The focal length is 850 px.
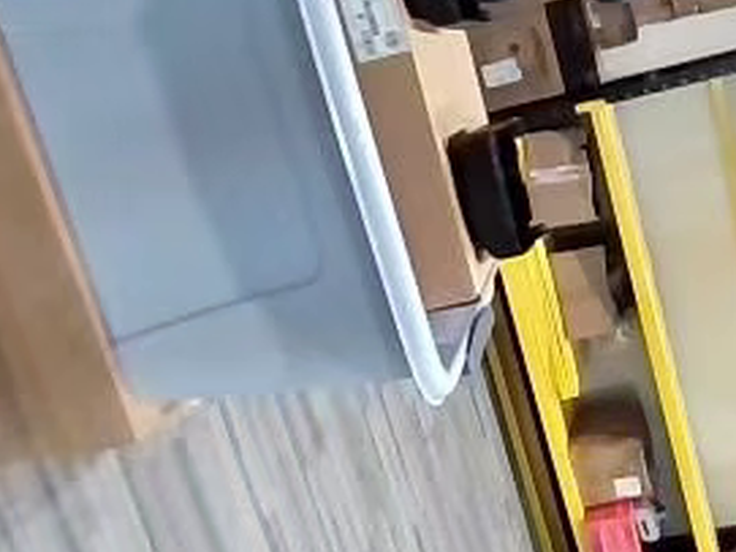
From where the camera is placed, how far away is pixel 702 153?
2.407 meters

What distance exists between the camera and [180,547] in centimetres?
111.9

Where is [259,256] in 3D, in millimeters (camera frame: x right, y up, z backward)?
(-90, 17, -777)

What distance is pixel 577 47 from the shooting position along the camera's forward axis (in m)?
2.120

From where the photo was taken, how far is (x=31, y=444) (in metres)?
0.898

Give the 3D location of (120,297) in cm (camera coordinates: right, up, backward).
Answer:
(-21.4, -1.8, -83.3)

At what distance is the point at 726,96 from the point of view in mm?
2336

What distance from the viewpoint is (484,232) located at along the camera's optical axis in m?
0.778

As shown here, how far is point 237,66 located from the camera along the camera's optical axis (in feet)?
2.419

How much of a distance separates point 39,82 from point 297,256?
0.266 metres

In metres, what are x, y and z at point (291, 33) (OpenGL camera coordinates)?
(-0.059, 0.199, -0.713)

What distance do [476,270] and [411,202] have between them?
0.086 m

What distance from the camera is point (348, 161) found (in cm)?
71.4

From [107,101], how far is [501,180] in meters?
0.349

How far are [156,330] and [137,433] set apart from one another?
0.342ft

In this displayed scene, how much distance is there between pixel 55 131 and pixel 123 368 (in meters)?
0.220

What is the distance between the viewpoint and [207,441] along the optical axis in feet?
3.960

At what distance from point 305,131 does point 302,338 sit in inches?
7.27
